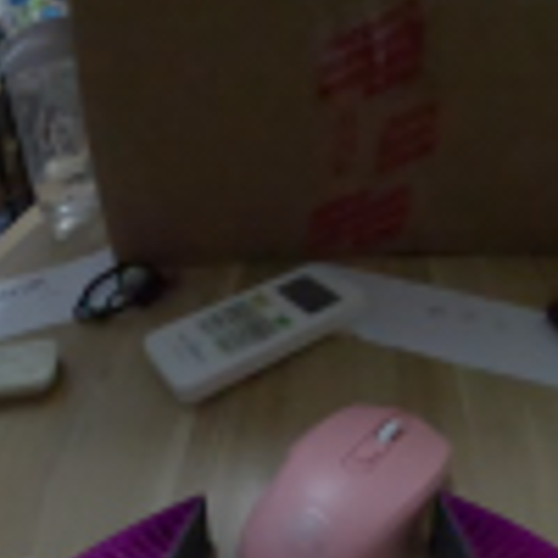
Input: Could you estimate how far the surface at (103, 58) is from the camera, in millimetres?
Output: 291
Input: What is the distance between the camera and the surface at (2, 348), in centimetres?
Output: 28.7
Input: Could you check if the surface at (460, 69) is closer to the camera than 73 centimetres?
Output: Yes
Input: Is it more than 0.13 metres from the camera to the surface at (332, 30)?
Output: Yes
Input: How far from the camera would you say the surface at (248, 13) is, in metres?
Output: 0.277
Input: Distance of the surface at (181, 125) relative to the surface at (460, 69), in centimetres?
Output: 19.3
